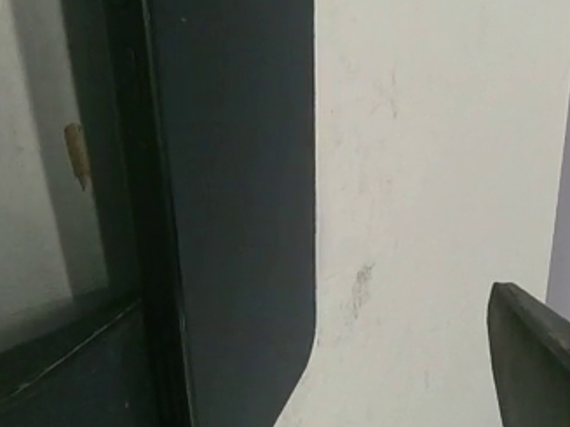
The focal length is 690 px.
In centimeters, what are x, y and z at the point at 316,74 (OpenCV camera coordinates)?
(0.9, -3.8, 18.9)

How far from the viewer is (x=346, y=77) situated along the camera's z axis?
203 mm

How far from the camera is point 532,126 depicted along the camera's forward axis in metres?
0.371

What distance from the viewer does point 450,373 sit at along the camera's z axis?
33.9 cm

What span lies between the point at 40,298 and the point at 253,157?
0.160 feet

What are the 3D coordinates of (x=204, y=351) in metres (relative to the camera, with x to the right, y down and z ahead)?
(-0.015, 0.027, 0.136)

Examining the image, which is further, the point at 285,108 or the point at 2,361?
the point at 285,108

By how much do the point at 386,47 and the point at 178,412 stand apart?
0.441 ft

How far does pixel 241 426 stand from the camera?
0.161 m

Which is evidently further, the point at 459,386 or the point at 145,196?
the point at 459,386

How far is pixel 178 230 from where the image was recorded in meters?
0.117

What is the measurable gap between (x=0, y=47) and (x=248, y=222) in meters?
0.057

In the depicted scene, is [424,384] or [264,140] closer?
[264,140]

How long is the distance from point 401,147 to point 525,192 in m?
0.174

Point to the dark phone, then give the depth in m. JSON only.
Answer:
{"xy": [229, 136], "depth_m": 0.131}

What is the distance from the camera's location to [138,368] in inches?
5.01

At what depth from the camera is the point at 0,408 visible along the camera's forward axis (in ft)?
0.266

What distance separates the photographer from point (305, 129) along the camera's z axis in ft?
0.571
